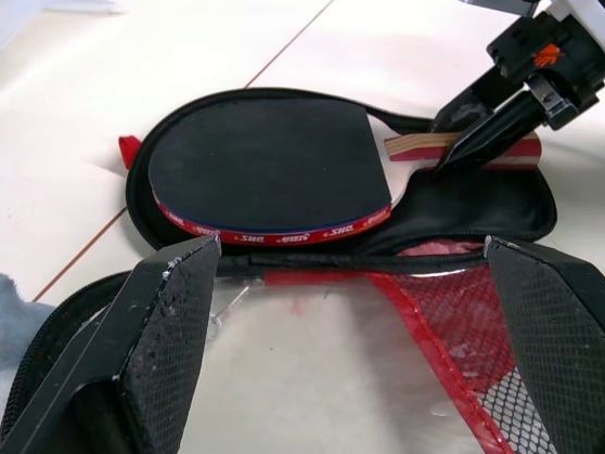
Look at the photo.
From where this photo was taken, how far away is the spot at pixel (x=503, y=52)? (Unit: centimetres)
Approximately 22.2 centimetres.
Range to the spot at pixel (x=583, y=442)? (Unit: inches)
Its depth is about 2.6 inches.
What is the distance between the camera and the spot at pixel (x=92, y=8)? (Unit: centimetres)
That's 42.5 centimetres.
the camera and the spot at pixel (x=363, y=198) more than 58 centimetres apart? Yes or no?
no
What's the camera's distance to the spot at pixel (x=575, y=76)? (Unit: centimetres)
Estimated at 20.6 centimetres.
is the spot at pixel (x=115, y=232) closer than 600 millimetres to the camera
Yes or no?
yes
